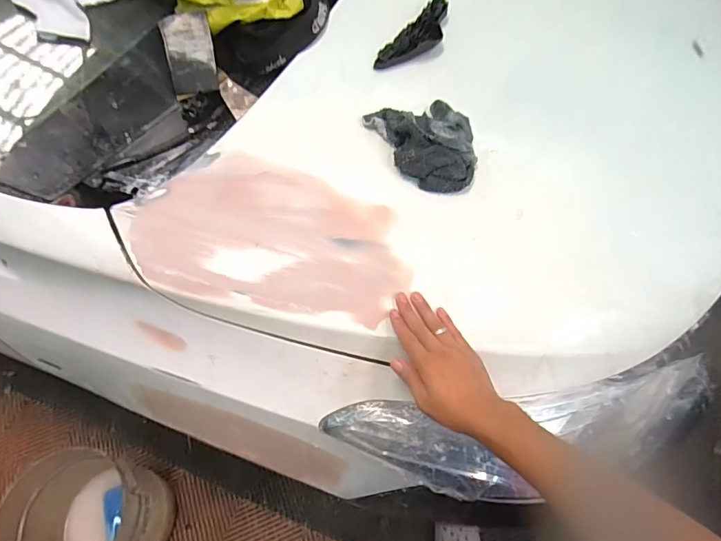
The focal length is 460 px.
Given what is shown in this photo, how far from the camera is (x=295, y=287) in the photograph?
1.935 feet

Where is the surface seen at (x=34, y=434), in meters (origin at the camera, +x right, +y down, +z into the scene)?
(-1.027, 0.519, 1.477)

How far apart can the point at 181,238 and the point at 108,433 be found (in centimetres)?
118.0

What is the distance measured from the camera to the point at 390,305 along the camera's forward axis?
583 mm

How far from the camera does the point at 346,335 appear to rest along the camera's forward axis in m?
0.590

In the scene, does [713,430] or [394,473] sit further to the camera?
[713,430]

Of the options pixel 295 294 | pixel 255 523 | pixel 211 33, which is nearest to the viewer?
pixel 295 294

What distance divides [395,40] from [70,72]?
0.474m

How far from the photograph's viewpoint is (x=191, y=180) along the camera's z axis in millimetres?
627

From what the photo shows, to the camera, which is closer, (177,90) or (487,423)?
(487,423)

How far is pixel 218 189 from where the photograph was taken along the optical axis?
2.030ft

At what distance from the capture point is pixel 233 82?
0.709 metres

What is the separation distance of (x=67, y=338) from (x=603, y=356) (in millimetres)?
778

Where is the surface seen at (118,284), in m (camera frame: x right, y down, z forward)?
(-0.312, 0.019, 0.605)

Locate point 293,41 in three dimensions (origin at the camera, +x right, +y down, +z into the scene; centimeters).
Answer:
(-10.2, -35.4, 72.0)

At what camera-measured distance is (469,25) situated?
2.589 ft

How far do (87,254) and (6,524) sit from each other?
3.107 feet

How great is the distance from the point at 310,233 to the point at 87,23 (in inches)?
17.90

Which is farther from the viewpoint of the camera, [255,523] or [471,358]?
[255,523]

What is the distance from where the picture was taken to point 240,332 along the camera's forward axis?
0.595 metres

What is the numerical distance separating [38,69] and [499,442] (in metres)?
0.758

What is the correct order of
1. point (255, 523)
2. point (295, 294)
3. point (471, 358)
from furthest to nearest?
point (255, 523)
point (295, 294)
point (471, 358)

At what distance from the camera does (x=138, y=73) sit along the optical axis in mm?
696
